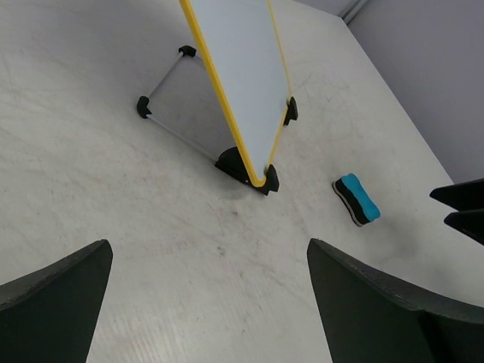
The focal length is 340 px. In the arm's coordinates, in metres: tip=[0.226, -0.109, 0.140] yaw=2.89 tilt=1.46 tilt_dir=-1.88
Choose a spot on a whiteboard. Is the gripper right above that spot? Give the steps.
Whiteboard: at (233, 31)
Going straight down, the gripper lands at: (125, 316)
Error right in the image ≈ 0.039 m
Error up in the image ≈ 0.244 m
Image right, in the arm's axes = (cos(yaw), sin(yaw)) = (cos(2.89), sin(2.89)) = (-0.969, 0.249)
Image up, in the arm's axes = (-sin(yaw), cos(yaw)) = (-0.249, -0.969)
Move = error right * image right + error up * image up = 0.039 * (-0.969, 0.249) + 0.244 * (-0.249, -0.969) = (-0.099, -0.227) m
Target = tip + move = (0.226, -0.109) + (-0.099, -0.227) = (0.127, -0.336) m
Length of the move = sqrt((-0.099)^2 + (-0.227)^2) = 0.248 m
Lined up (within 0.02 m)? 0.248 >= 0.02, so no
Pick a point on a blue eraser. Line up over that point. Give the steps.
Blue eraser: at (348, 187)
Going straight down, the gripper lands at: (125, 316)
Error right in the image ≈ 0.278 m
Error up in the image ≈ 0.201 m
Image right, in the arm's axes = (cos(yaw), sin(yaw)) = (cos(2.89), sin(2.89)) = (-0.969, 0.249)
Image up, in the arm's axes = (-sin(yaw), cos(yaw)) = (-0.249, -0.969)
Move = error right * image right + error up * image up = 0.278 * (-0.969, 0.249) + 0.201 * (-0.249, -0.969) = (-0.319, -0.126) m
Target = tip + move = (0.226, -0.109) + (-0.319, -0.126) = (-0.093, -0.235) m
Length of the move = sqrt((-0.319)^2 + (-0.126)^2) = 0.343 m
Lined up already (within 0.02 m)? 0.343 >= 0.02, so no
